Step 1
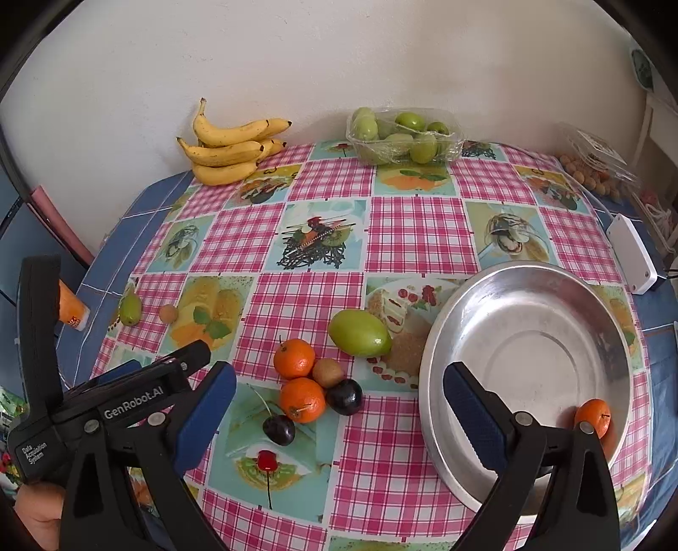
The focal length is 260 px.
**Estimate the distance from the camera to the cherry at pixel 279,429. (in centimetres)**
~18.7 centimetres.

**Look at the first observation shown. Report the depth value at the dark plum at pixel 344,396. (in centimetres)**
~19.3 centimetres.

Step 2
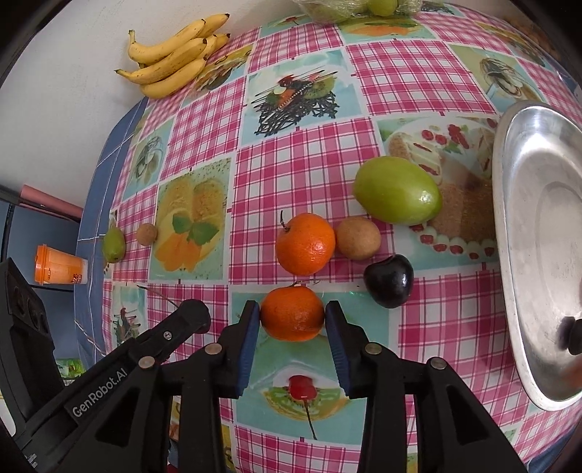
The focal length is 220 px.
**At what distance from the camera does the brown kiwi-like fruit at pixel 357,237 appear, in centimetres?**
~12.0 centimetres.

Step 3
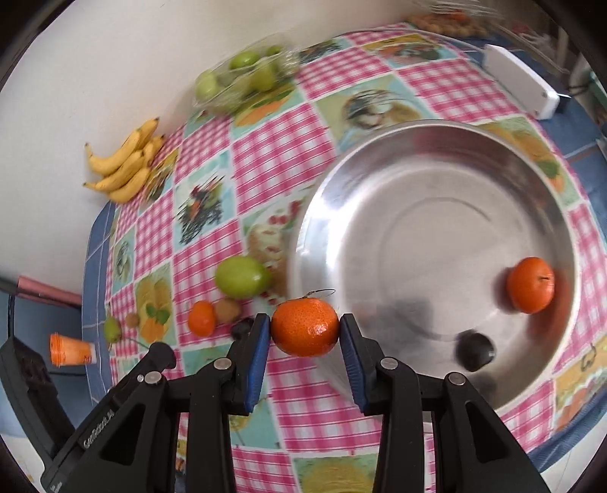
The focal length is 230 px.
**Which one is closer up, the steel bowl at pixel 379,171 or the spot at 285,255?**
The steel bowl at pixel 379,171.

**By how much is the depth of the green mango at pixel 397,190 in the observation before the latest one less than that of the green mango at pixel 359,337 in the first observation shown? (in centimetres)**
10.3 centimetres.

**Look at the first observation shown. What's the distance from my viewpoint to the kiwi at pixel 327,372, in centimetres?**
~20.7 centimetres.

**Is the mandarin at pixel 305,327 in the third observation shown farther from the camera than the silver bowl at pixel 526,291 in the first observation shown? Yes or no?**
No.

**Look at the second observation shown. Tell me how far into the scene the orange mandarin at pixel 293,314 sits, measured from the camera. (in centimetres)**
~11.3 centimetres.

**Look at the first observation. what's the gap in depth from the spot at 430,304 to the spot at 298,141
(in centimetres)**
~23.6 centimetres.

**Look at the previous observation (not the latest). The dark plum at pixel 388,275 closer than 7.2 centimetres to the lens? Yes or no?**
No.

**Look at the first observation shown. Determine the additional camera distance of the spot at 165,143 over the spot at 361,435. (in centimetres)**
~29.9 centimetres.

